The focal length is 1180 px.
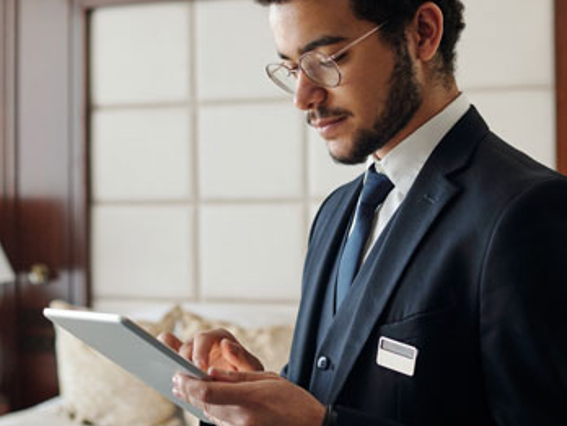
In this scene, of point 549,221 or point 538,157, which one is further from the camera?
point 538,157

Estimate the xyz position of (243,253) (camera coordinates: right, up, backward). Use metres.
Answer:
(-0.16, -0.16, -4.66)

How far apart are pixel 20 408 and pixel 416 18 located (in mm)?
4037

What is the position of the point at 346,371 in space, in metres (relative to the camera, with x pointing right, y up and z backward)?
(0.06, -0.16, -1.22)

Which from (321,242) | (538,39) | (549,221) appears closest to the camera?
(549,221)

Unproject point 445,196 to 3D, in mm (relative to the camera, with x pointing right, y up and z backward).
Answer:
(163, 17, -1222)

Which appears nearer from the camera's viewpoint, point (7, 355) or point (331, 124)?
point (331, 124)

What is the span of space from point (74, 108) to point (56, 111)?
86 millimetres

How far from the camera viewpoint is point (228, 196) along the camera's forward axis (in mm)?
4685

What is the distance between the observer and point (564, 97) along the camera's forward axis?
14.1ft

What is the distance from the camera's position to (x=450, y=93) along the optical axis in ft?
4.39

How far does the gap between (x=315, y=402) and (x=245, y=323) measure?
11.2 feet

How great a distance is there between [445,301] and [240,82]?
3.53m

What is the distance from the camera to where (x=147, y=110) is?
4.79m

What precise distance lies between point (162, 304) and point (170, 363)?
11.8 ft

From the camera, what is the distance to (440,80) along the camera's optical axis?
1.33 m

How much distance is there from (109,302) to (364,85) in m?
3.70

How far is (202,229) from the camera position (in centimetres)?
473

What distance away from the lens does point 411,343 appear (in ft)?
3.85

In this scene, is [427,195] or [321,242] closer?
[427,195]

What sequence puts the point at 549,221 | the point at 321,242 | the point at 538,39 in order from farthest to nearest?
the point at 538,39
the point at 321,242
the point at 549,221

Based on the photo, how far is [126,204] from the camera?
484 cm

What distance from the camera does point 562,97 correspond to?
4293 millimetres
